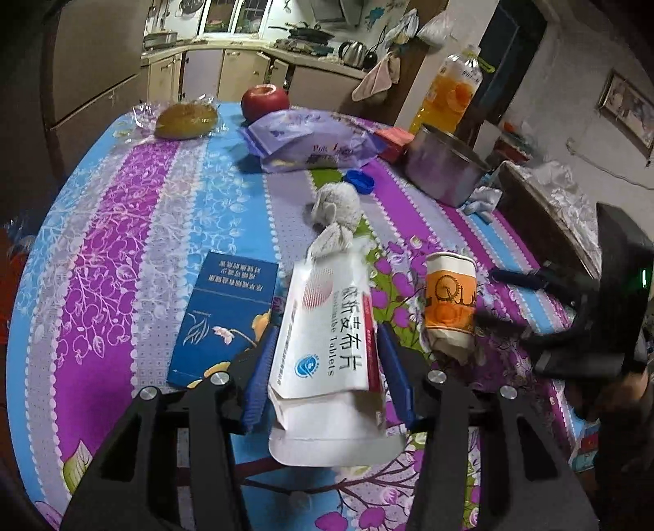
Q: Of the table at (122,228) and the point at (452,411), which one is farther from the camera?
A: the table at (122,228)
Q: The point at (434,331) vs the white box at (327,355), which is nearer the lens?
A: the white box at (327,355)
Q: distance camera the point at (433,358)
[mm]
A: 180 mm
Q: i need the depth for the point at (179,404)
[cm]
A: 6.1 cm
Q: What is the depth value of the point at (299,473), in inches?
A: 4.2 in
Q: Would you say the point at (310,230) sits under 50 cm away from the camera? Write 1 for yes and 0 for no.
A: 1
